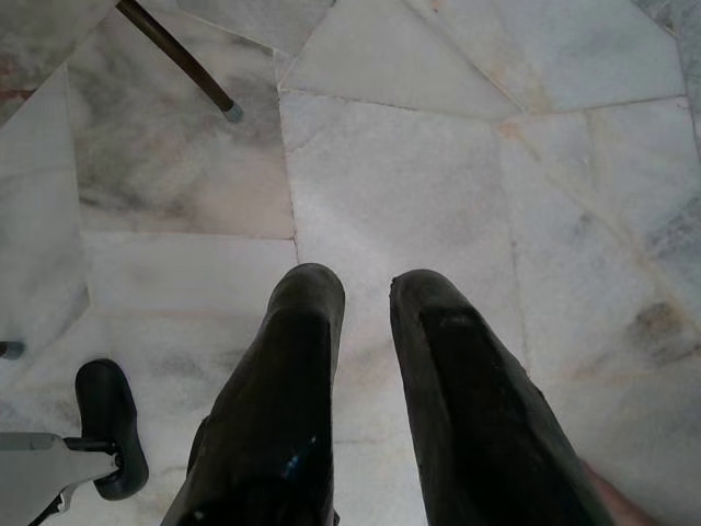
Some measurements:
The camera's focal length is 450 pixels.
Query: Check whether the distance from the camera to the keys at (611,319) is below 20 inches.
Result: I can't spot any keys.
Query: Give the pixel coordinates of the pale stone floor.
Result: (438,144)
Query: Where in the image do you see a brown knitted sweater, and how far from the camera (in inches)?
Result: I can't spot any brown knitted sweater.
